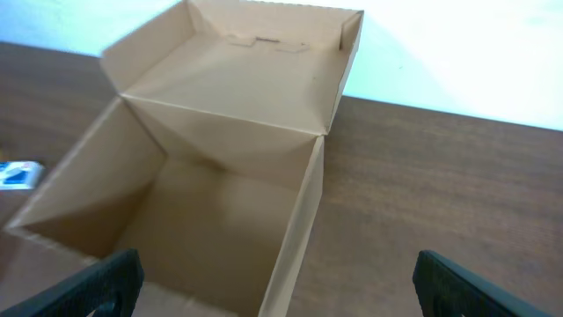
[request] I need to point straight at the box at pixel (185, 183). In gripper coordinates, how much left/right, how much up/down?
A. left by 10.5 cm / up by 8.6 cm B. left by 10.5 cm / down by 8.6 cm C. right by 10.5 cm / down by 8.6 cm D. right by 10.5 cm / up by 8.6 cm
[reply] B
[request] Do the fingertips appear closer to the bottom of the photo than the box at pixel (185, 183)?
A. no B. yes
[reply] B
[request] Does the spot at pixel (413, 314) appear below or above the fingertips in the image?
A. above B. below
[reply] B
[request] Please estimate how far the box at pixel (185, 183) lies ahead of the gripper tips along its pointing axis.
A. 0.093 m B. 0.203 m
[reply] B
